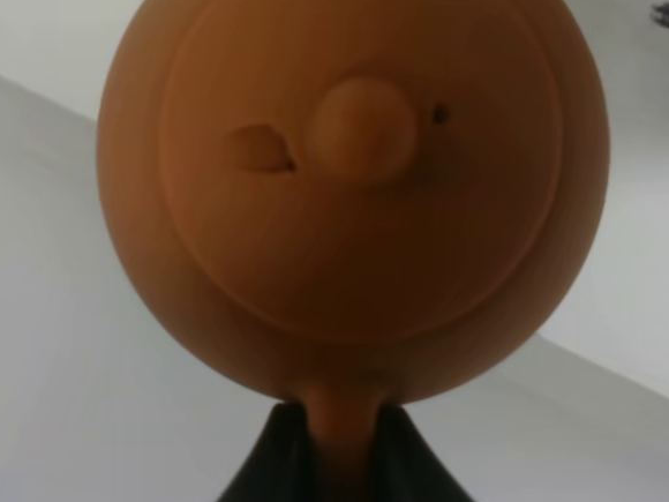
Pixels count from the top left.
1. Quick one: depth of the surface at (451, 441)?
38.0 centimeters
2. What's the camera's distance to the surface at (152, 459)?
38.3 centimeters
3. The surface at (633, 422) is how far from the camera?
37.7 centimeters
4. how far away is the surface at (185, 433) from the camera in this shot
38.3 centimeters
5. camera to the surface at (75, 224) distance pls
38.2 centimeters
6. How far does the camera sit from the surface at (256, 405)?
38.4 centimeters
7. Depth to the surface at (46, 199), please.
38.1 centimeters
